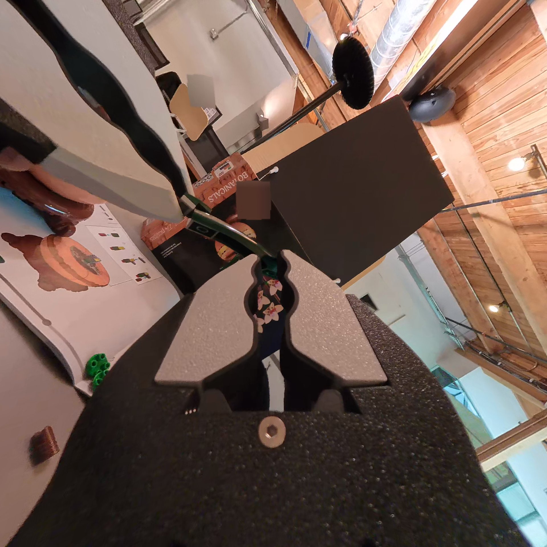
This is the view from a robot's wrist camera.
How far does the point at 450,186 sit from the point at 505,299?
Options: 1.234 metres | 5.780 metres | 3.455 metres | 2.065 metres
2.065 metres
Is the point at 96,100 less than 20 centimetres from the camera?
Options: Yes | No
Yes
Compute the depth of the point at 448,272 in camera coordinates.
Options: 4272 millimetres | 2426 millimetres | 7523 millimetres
4272 millimetres
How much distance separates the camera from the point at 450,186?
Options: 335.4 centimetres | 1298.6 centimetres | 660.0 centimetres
335.4 centimetres
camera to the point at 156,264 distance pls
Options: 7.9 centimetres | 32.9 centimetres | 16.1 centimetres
32.9 centimetres
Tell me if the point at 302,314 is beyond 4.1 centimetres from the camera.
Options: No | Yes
Yes
